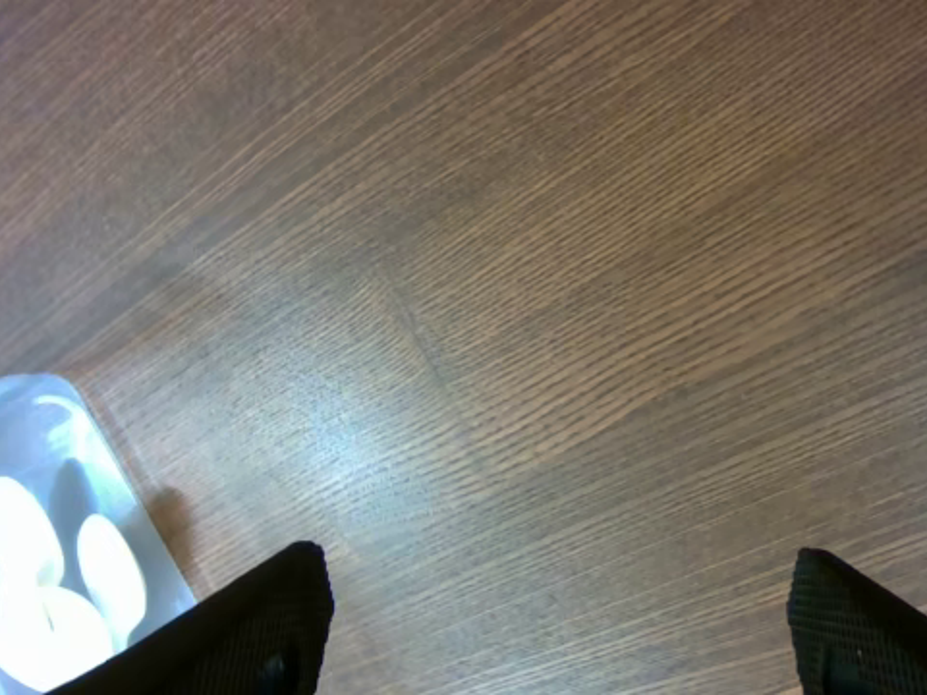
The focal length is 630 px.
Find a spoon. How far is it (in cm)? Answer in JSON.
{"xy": [111, 570], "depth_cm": 27.8}
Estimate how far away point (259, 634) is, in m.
0.074
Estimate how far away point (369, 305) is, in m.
0.254
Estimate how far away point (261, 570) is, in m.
0.080
